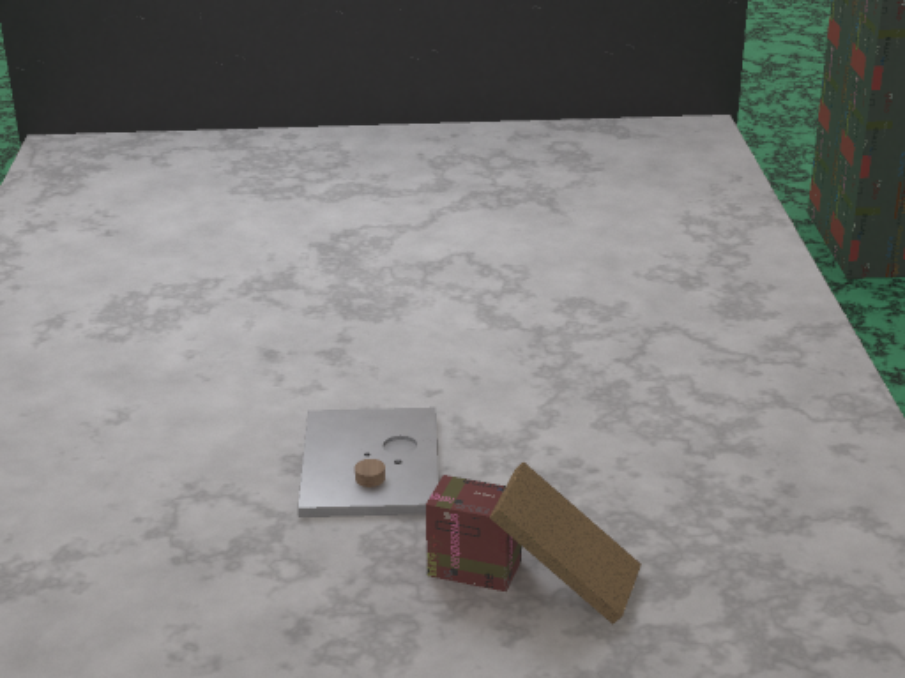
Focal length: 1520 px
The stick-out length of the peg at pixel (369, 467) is 11 mm.
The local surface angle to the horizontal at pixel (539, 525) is 38 degrees.
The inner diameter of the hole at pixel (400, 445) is 31 mm.
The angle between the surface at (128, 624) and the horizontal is 0 degrees.
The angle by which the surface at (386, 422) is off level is 0 degrees.
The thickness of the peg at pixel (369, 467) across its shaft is 26 mm.
